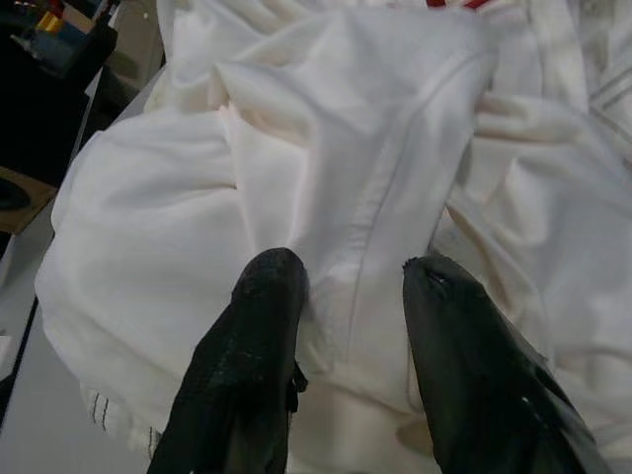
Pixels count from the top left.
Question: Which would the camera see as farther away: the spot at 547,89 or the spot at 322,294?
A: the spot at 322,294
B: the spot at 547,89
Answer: B

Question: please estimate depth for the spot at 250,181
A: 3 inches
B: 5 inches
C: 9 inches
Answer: B

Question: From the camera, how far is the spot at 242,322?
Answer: 3 inches

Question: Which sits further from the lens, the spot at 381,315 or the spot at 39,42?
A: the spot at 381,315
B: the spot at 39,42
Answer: B

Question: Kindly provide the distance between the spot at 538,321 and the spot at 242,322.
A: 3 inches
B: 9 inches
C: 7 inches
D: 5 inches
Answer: A

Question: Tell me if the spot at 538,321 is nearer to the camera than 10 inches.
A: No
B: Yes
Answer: B

